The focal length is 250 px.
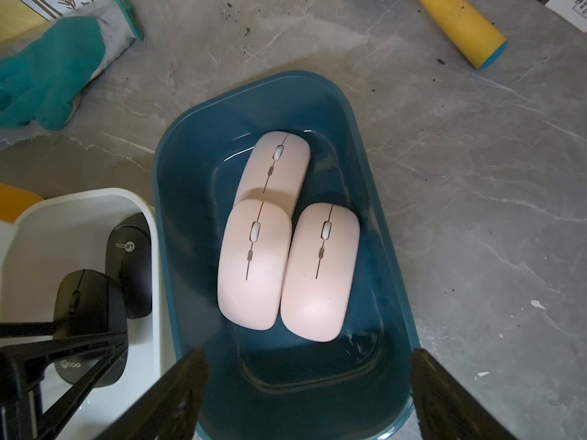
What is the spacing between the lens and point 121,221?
0.824ft

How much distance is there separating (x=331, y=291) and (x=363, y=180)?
0.09 meters

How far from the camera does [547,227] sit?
0.20 meters

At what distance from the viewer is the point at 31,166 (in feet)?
1.06

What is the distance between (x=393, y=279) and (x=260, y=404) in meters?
0.15

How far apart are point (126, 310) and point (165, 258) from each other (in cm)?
8.2

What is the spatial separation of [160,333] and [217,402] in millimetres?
65

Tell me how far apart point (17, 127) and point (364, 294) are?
466mm

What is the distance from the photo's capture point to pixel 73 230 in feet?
0.83

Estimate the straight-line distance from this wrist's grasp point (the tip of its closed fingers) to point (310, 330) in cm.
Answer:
11.8

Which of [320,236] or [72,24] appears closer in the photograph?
[320,236]

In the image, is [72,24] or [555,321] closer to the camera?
[555,321]

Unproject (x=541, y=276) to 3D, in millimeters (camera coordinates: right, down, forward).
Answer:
(200, 42, 193)

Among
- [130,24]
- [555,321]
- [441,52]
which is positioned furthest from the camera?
[130,24]

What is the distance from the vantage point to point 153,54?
304 mm

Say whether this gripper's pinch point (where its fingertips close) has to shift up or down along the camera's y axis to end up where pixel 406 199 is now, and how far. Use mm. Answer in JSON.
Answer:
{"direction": "up", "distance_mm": 69}

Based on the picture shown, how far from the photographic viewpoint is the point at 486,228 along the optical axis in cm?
20.6

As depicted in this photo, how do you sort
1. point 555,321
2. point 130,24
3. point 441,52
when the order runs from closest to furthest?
point 555,321 < point 441,52 < point 130,24

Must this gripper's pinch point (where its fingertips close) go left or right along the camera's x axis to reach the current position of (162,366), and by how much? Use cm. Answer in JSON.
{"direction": "left", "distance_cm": 9.9}

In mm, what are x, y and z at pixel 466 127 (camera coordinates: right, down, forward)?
(157, -78, 219)

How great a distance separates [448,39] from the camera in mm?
232

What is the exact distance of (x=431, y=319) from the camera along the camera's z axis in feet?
0.68

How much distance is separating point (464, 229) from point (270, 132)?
0.19 meters

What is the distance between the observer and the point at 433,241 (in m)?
0.21

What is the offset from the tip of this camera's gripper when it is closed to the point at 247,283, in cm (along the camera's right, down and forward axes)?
(-4.1, -0.2, 11.0)

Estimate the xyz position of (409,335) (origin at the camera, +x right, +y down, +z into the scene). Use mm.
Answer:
(71, 65, 148)
